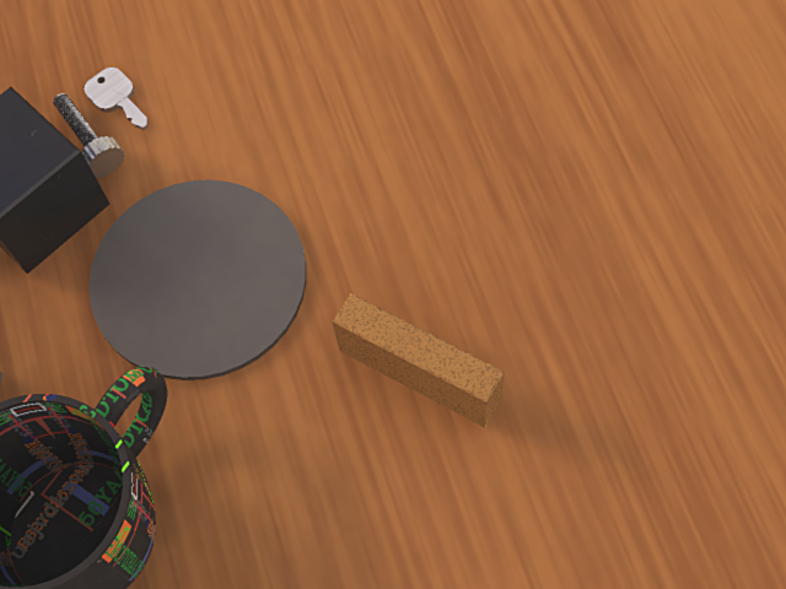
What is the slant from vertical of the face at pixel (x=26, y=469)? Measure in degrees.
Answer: 10 deg
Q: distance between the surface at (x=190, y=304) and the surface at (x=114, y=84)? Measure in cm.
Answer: 12.5 centimeters
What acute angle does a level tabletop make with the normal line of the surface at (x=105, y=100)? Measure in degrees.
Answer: 89 deg
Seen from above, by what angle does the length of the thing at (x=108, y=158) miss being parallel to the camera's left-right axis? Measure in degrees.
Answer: 54 deg
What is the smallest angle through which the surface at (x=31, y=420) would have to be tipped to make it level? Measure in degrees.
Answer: 88 deg
